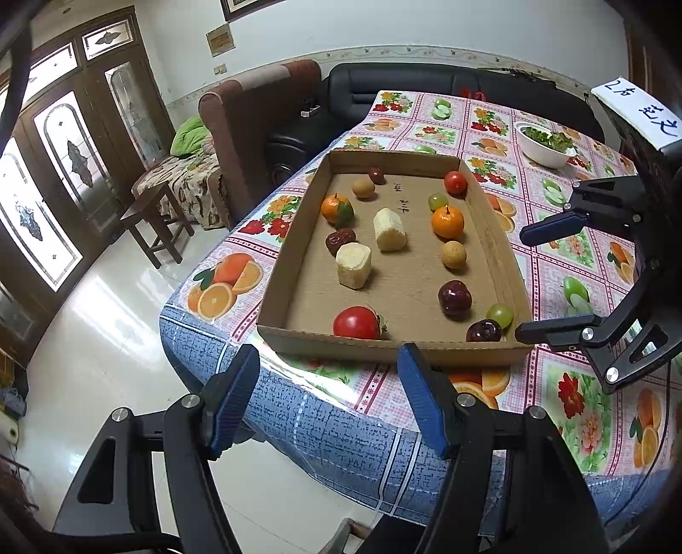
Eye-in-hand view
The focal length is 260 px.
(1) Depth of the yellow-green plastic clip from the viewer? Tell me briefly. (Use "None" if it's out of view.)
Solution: None
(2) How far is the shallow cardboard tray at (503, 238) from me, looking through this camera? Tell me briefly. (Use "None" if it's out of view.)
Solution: Estimated at 21.2 centimetres.
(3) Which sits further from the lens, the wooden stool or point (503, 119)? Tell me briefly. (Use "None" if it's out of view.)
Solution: My answer is the wooden stool.
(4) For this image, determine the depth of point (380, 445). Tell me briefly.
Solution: 14.9 centimetres from the camera.
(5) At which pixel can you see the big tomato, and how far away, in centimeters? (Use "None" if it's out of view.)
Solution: (357, 323), 17.9 centimetres
